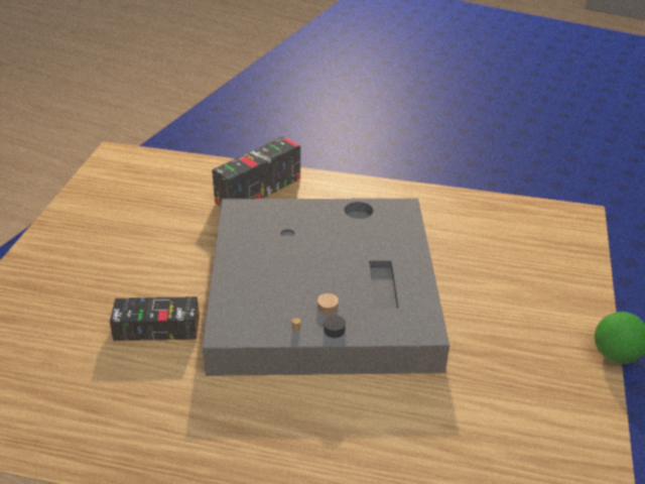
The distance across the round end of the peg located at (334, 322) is 1.8 cm.
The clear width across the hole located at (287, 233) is 1.4 cm.
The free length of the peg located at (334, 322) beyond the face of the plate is 0.9 cm.
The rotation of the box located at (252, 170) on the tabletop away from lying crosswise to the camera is 44°.
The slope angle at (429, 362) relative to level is 90°.
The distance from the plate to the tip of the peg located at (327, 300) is 0.8 cm.
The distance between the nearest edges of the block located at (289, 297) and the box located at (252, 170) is 1.6 cm.
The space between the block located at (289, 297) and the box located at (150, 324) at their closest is 1.1 cm.
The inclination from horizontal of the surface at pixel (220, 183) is 89°.
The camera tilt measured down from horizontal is 38°.
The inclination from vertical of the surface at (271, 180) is 0°.
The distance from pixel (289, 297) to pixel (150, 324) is 11.9 cm.
